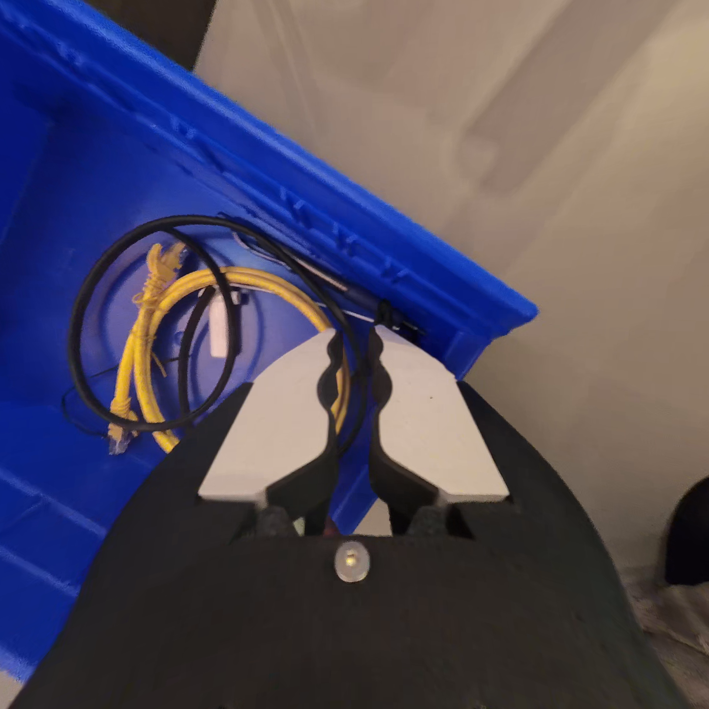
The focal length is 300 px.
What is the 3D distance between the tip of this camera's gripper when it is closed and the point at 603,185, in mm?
171

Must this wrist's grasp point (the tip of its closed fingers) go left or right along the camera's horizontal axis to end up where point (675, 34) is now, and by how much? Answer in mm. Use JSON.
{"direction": "right", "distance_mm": 173}

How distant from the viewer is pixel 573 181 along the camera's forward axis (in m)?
0.174

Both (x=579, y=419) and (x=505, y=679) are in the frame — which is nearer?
(x=505, y=679)

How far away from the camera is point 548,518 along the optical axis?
0.192 feet

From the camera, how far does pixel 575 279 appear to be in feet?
0.594

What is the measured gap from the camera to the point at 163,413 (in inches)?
8.00

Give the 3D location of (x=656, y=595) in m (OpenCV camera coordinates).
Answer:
(0.200, 0.160, 0.197)

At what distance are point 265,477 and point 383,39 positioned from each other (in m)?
0.233

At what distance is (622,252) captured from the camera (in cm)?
17.7

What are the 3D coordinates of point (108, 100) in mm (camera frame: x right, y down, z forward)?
(-108, -112, 131)

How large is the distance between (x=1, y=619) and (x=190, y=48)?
11.57 inches

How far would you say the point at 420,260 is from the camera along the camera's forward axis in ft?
0.317

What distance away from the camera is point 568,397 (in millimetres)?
191

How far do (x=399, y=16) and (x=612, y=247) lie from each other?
0.180 m

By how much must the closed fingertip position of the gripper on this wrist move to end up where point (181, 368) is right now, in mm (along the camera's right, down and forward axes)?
(-108, 19, 43)

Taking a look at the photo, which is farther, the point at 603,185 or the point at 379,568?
the point at 603,185

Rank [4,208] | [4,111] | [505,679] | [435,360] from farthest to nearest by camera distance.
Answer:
1. [4,208]
2. [4,111]
3. [435,360]
4. [505,679]

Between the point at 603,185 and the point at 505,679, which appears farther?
the point at 603,185

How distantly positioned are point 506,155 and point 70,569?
315 mm

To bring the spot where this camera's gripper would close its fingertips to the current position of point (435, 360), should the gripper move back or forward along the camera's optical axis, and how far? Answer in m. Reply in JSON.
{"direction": "back", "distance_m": 0.040}

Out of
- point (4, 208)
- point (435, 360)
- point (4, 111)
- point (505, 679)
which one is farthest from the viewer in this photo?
point (4, 208)

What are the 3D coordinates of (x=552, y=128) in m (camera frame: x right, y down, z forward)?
(0.113, -0.129, 0.170)

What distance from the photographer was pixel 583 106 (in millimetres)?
168

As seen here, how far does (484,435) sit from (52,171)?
279 millimetres

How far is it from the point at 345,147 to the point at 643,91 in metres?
0.168

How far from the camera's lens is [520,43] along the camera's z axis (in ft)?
0.543
